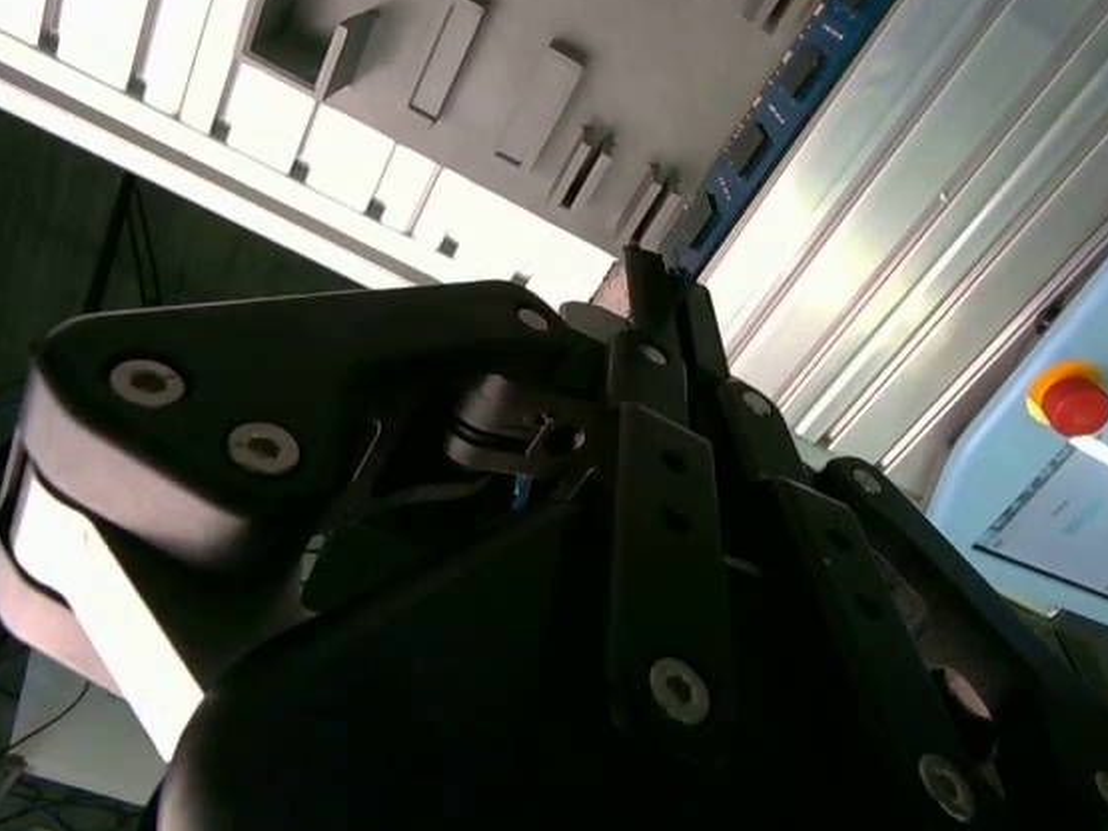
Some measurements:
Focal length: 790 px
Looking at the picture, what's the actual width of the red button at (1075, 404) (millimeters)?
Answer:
Something like 29 millimeters.
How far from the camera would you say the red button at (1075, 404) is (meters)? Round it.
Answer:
0.38 meters from the camera.
